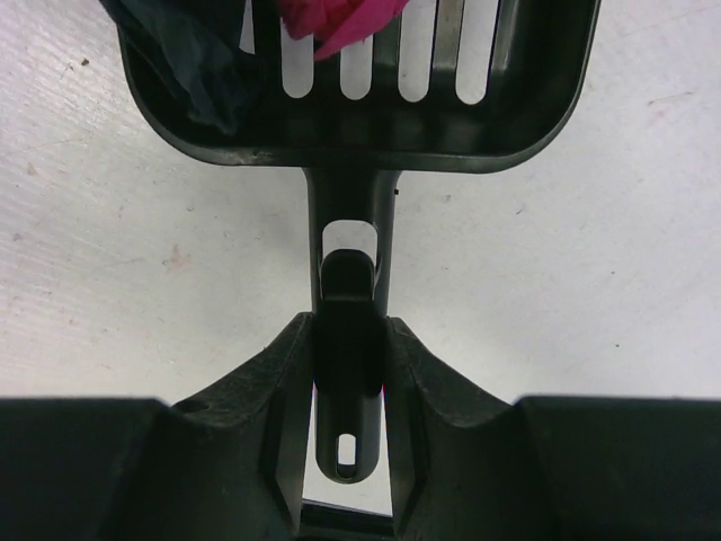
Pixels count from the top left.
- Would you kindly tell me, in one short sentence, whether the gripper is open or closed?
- The gripper is closed around a handle.
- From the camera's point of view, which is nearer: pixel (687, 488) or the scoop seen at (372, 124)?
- Pixel (687, 488)
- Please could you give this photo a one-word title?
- Scoop
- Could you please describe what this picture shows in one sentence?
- A dark gripper holds the handle of a black slotted scoop with some dark and bright pink fabric-like material in it, above a pale, marked surface.
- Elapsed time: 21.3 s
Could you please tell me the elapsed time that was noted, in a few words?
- 21.3 s
